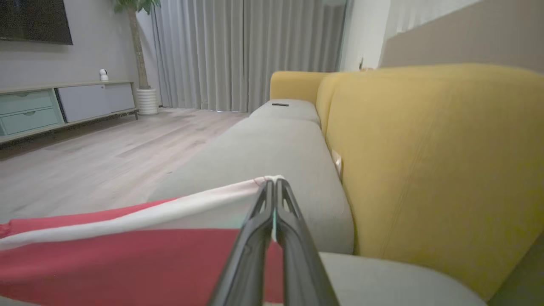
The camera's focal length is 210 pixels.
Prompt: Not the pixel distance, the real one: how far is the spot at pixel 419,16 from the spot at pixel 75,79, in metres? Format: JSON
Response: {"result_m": 3.34}

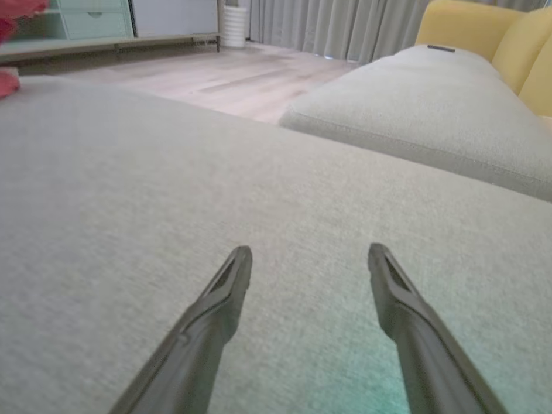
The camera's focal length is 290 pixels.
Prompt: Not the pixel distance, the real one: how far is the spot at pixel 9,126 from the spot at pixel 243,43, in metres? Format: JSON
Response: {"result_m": 3.45}

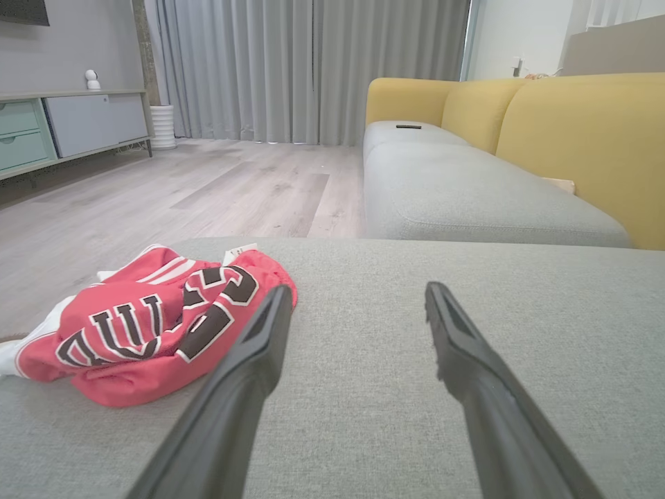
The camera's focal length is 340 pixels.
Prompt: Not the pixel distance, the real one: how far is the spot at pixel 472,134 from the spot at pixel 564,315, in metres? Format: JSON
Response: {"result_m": 1.87}

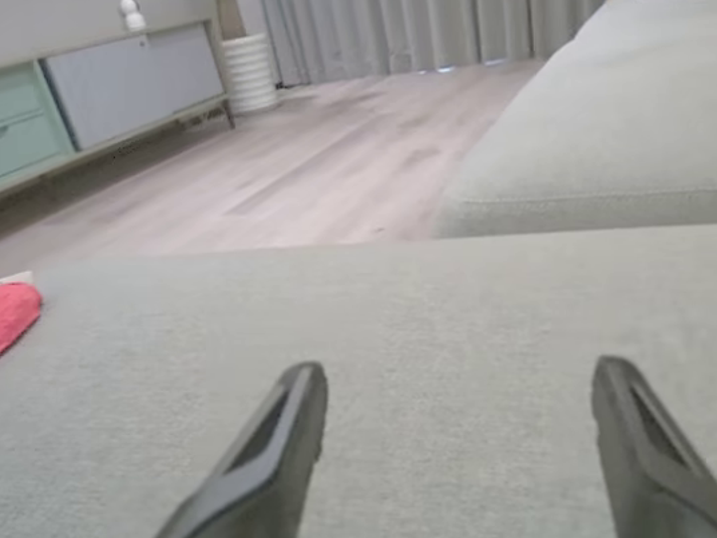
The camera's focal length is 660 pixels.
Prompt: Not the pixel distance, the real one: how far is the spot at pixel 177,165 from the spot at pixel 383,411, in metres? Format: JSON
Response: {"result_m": 2.70}

